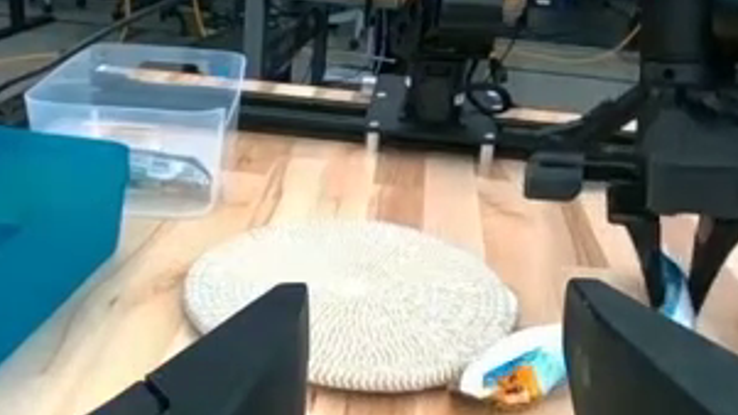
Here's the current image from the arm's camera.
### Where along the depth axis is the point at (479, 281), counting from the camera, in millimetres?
507 mm

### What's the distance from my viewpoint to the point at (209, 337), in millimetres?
86 mm

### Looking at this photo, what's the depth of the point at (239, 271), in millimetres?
495 mm

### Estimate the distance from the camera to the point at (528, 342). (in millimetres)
413 mm

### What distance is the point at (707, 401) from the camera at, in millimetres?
71 mm

